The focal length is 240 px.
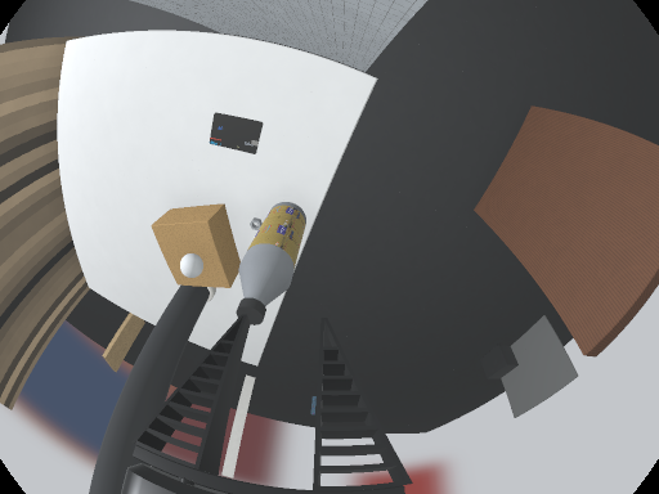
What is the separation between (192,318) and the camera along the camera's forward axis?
1.385ft

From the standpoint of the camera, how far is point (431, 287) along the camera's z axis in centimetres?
163.4

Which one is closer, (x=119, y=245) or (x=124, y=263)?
(x=119, y=245)

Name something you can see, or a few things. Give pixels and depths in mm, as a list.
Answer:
- bottle [270, 260]: 272 mm
- ball [191, 265]: 353 mm
- box [200, 239]: 367 mm
- card [236, 133]: 334 mm

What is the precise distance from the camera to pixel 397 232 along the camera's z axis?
1400mm

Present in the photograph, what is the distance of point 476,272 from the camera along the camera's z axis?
154.3 cm

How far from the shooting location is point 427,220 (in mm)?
1346

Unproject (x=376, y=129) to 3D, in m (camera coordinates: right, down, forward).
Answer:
(0.230, -0.577, 1.084)

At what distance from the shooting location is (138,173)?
0.368 metres

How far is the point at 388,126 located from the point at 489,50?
746mm

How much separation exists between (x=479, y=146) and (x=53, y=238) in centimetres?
184.7

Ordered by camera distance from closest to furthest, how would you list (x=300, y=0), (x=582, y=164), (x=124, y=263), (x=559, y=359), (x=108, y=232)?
(x=300, y=0) → (x=108, y=232) → (x=124, y=263) → (x=582, y=164) → (x=559, y=359)

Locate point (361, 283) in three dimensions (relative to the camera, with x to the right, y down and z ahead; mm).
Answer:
(214, 249, 1634)

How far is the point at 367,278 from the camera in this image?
1.606 metres

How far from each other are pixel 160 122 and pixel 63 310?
773mm

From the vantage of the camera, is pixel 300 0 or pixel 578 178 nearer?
pixel 300 0

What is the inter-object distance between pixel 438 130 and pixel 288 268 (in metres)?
1.155

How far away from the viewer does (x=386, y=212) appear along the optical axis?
1335 mm
